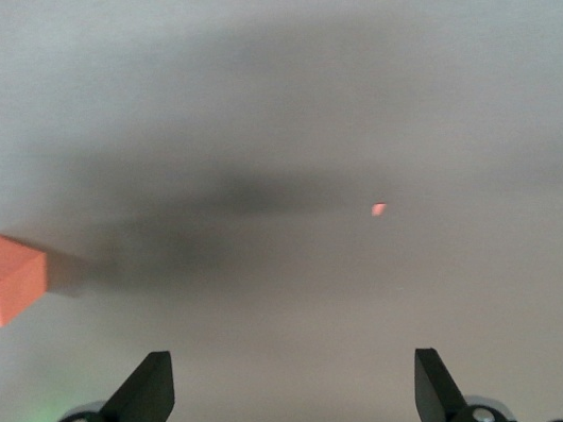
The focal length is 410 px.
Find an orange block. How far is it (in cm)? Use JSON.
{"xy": [13, 268], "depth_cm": 41.4}
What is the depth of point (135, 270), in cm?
43.7
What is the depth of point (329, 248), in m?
0.380
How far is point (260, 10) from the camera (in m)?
0.301
